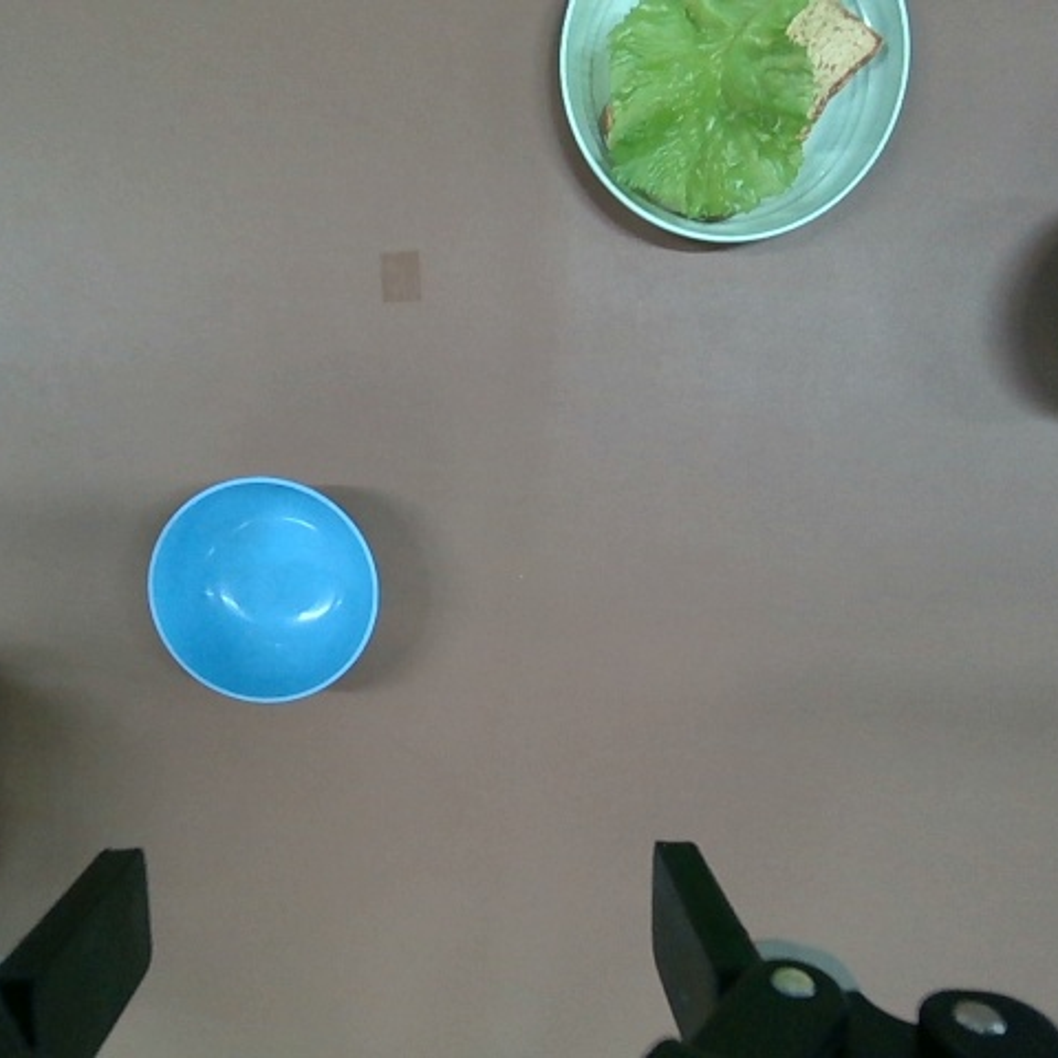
the blue bowl near 263,578 est. width (millimetres)	135
the blue bowl near 263,578 camera range (millimetres)	545
